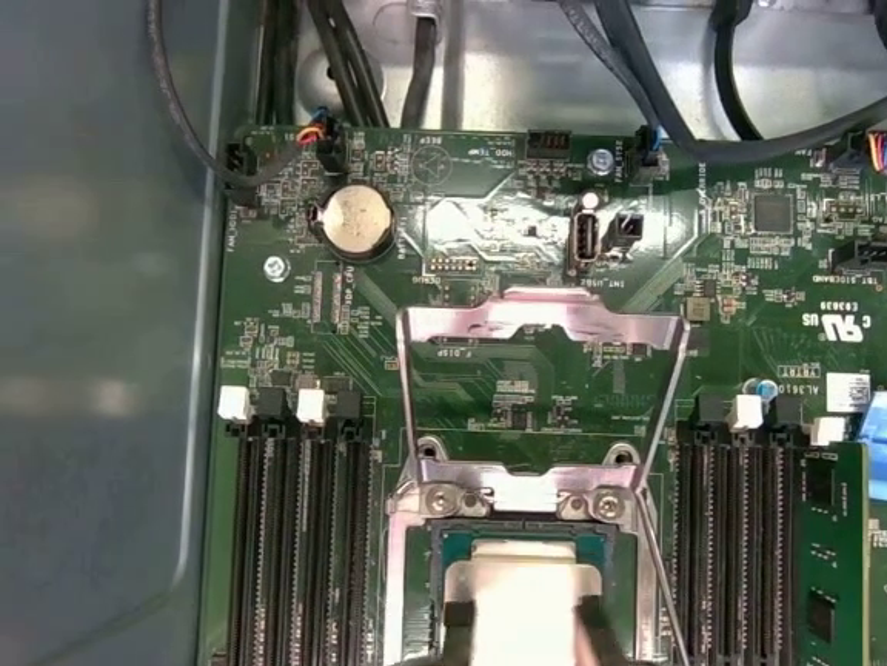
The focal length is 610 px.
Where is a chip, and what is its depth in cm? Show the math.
Position in the image: (772, 208)
Endpoints: (753, 214), (792, 214)
Span in pixels = 792 - 753 = 39 px
Physical span ~ 1.2 cm
Depth = focal length * physical span / span in pixels = 610 * 1.2 / 39 = 18.8 cm
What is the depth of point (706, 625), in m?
0.169
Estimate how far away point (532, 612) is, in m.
0.155
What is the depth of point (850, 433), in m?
0.177
